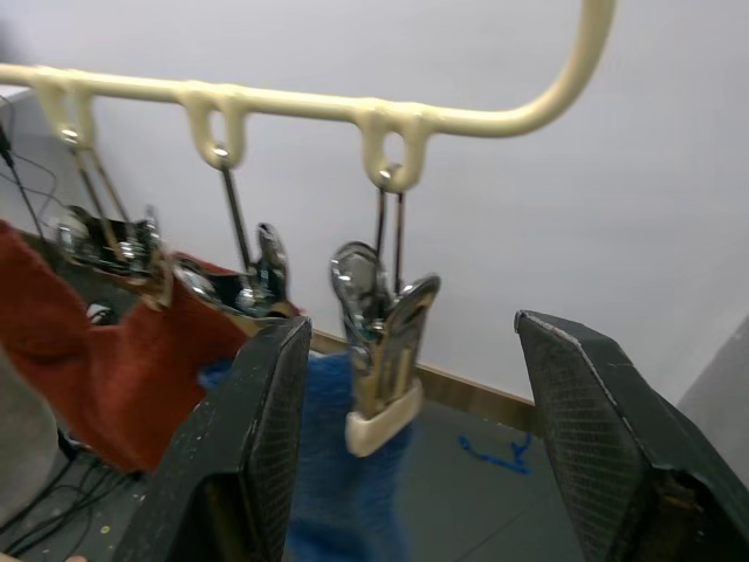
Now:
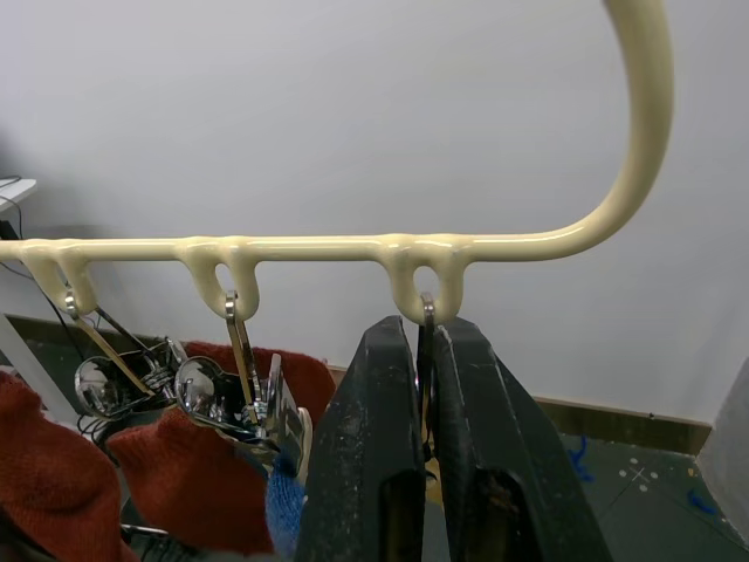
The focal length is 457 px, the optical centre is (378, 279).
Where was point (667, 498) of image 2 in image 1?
hidden
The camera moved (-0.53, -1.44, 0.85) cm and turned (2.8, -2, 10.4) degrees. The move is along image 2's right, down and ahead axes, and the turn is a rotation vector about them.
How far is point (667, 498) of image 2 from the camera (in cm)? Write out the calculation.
In image 1: hidden, so can't triangulate
Depth ≈ 86.0 cm
